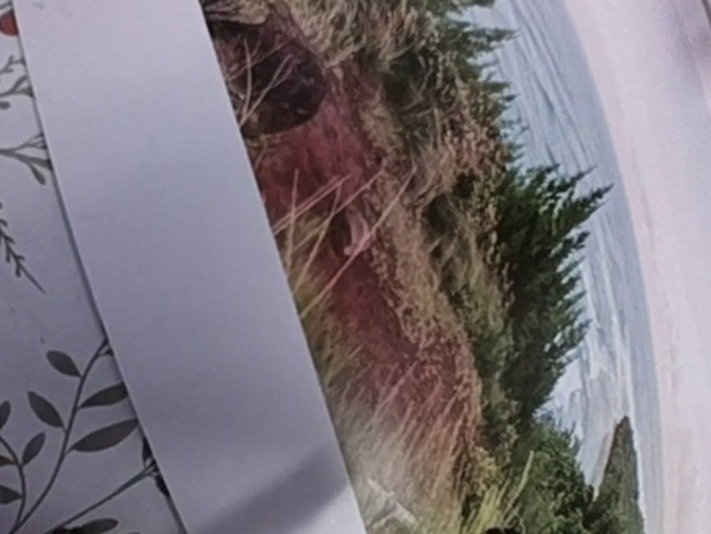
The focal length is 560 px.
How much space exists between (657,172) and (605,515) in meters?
0.124

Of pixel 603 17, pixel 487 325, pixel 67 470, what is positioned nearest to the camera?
pixel 67 470

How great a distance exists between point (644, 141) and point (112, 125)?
17.8 centimetres

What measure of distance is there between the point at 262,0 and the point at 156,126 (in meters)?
0.039

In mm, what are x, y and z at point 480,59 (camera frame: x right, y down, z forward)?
(35, -57, 145)

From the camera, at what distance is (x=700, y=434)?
0.681 ft

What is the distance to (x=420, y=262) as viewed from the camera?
0.131 meters

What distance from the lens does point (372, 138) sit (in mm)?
126

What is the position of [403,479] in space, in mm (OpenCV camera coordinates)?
(12, 50, 127)

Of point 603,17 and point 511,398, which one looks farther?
point 603,17

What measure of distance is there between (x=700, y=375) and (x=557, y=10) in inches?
6.16

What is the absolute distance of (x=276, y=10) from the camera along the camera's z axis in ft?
0.377

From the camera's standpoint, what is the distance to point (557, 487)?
0.512 ft

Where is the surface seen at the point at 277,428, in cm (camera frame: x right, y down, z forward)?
(-1.6, 3.4, 11.3)

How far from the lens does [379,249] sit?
0.411ft

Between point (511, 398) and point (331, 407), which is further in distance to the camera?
point (511, 398)

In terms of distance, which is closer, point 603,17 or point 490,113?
point 490,113

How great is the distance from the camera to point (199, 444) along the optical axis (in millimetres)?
104

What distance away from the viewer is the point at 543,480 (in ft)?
0.499

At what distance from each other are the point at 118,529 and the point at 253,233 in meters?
0.066

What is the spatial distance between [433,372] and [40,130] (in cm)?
10.2

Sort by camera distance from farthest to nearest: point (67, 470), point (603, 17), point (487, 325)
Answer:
point (603, 17), point (487, 325), point (67, 470)

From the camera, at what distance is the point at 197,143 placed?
0.106 m
